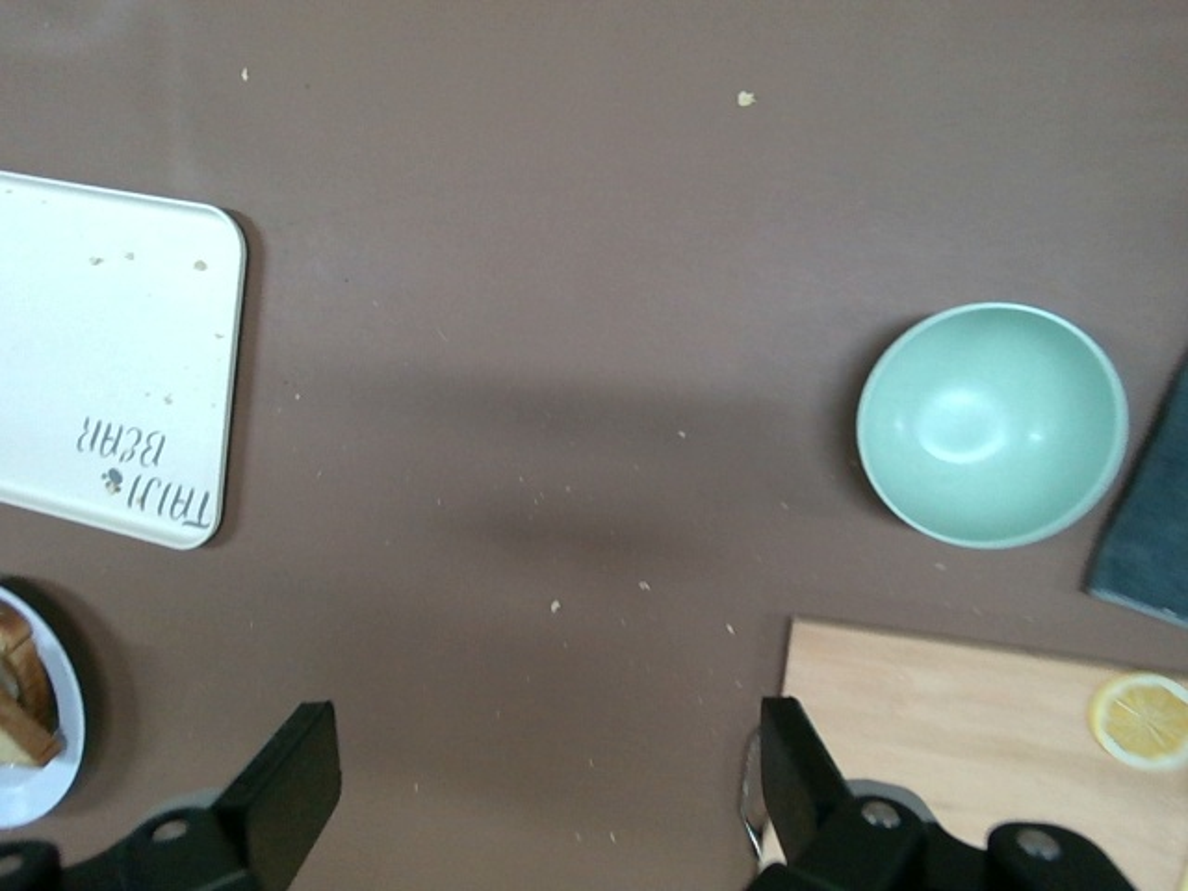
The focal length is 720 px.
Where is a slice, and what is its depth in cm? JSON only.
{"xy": [1136, 710], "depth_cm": 42.1}
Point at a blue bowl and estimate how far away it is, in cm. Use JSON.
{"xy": [992, 413], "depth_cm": 41.9}
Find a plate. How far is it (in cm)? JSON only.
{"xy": [121, 283], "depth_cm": 55.5}
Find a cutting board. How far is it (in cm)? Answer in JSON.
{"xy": [979, 728], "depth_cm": 44.3}
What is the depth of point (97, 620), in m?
0.60
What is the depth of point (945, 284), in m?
0.43
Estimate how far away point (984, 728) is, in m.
0.44
